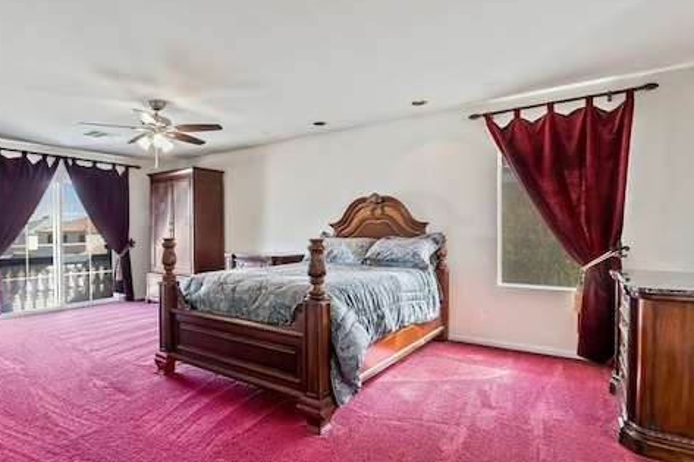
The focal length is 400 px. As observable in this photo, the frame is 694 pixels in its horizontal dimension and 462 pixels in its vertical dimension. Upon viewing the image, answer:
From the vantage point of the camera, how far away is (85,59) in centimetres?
280

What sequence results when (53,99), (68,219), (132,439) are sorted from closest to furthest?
1. (132,439)
2. (53,99)
3. (68,219)

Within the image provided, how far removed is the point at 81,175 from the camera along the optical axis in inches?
232

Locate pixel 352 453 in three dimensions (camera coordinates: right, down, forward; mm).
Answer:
(23, 1241, 2218)

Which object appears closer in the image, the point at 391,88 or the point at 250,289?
the point at 250,289

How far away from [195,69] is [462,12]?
6.54 ft

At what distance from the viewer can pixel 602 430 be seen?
2.55m

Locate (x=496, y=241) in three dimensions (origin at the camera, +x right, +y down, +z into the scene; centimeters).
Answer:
(153, 11, 426)

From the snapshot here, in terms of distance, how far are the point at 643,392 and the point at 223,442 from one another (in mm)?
2370

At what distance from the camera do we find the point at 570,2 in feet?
7.77

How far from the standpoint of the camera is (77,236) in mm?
6034

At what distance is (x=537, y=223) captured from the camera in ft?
13.6

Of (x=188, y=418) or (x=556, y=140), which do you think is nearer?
(x=188, y=418)

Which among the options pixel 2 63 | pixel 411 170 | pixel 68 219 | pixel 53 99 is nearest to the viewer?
pixel 2 63

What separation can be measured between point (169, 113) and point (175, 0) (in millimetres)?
2263

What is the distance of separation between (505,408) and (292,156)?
4.16m

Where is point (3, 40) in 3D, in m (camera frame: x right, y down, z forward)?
(-2.27, -1.26, 2.47)

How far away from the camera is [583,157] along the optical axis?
373 cm

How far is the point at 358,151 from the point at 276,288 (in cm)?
282

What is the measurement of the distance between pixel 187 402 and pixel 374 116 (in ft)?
11.5

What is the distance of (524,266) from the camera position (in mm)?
4184

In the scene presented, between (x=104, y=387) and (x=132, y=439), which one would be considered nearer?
(x=132, y=439)

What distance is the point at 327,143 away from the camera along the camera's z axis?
17.7 feet
